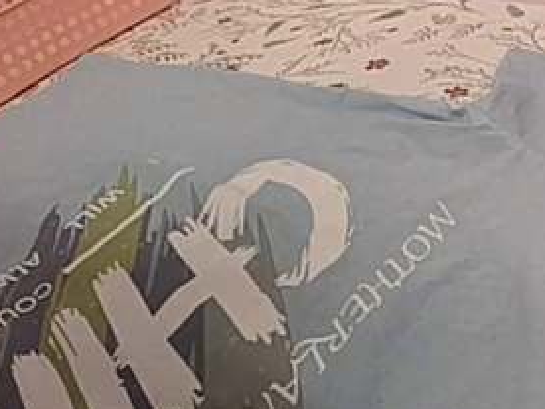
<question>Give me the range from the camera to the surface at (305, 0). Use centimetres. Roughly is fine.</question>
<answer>Around 60 cm.</answer>
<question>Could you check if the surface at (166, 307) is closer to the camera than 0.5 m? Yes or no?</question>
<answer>Yes.</answer>
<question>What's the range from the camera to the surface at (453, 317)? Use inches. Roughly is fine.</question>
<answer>Around 10 in.</answer>
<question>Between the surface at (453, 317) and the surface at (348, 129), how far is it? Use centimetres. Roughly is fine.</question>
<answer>Roughly 16 cm.</answer>
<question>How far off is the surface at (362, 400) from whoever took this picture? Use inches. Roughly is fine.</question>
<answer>9 in from the camera.</answer>
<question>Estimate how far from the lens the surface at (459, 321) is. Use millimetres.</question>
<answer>It's about 244 mm away.</answer>
